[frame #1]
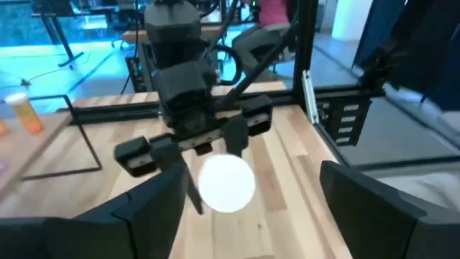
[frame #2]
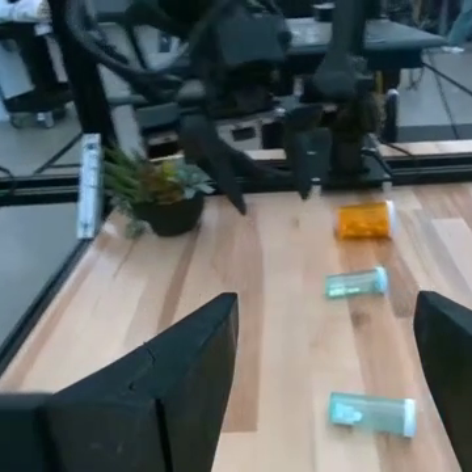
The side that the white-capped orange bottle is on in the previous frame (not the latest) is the left.
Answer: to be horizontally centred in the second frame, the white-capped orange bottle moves left.
